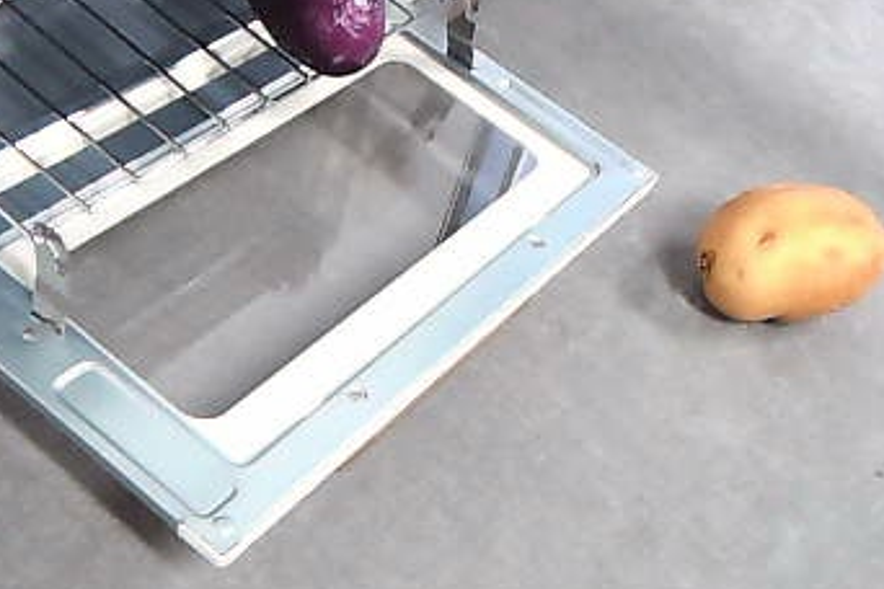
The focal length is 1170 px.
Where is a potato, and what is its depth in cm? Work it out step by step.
Location: (787, 251)
Opposite edges: (796, 184), (796, 319)
Size in the image = 319 - 184 = 135 px
Actual size ~ 6.1 cm
Depth = focal length * actual size / size in the image = 1170 * 6.1 / 135 = 52.9 cm
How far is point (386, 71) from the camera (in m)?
0.60
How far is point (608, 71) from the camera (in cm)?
64.9
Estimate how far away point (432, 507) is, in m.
0.46
